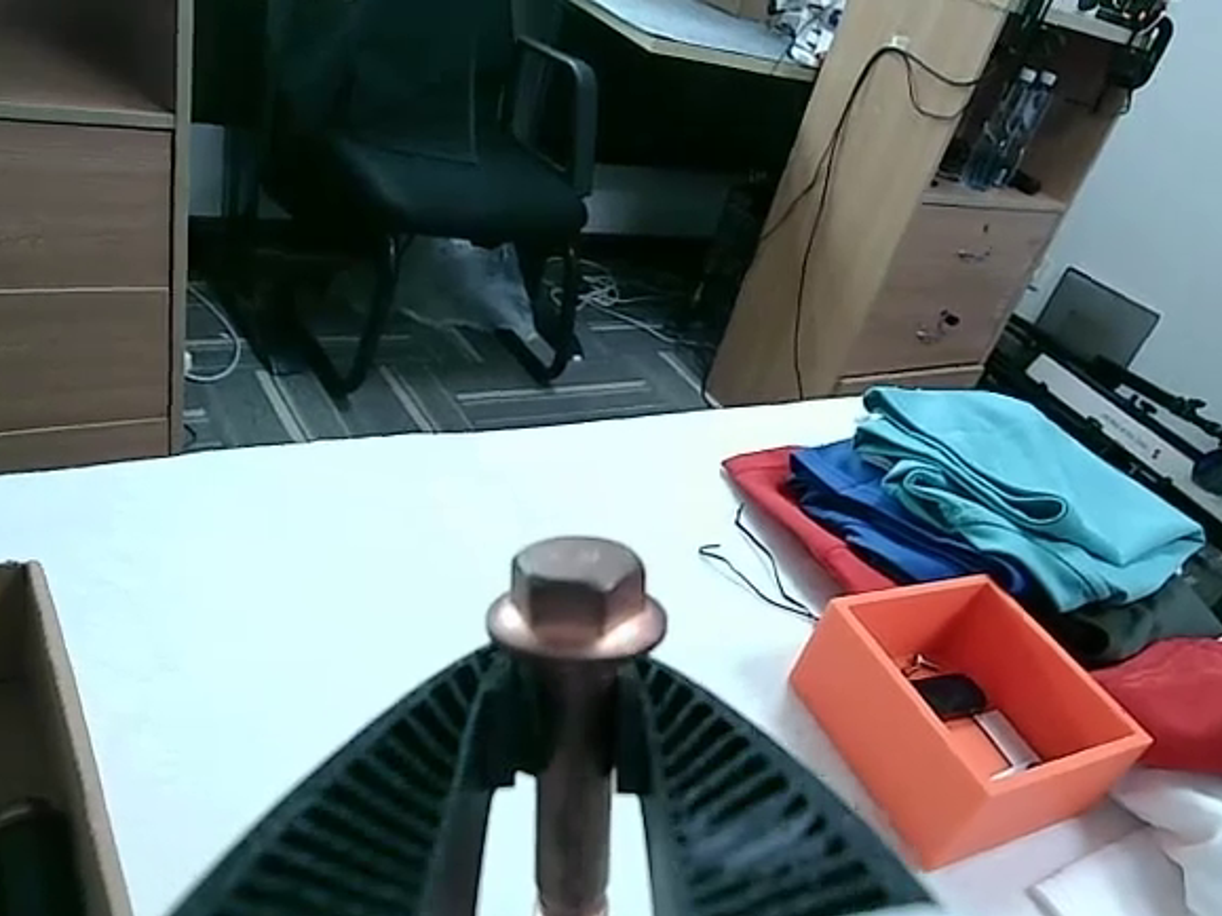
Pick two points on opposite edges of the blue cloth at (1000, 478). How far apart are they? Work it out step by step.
Physical size ≈ 18.7 cm
Opposite edges: (867, 393), (1164, 583)
Size in pixels = √((1164 - 867)² + (583 - 393)²) = 353 px
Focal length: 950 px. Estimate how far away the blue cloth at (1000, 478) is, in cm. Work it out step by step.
Distance = focal length × physical size / size in pixels = 950 × 18.7 / 353 = 50.3 cm
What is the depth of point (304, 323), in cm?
205.2
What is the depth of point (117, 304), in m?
1.30
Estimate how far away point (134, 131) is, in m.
1.19
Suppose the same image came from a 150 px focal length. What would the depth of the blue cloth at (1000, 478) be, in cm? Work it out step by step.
Distance = focal length × physical size / size in pixels = 150 × 18.7 / 353 = 7.9 cm
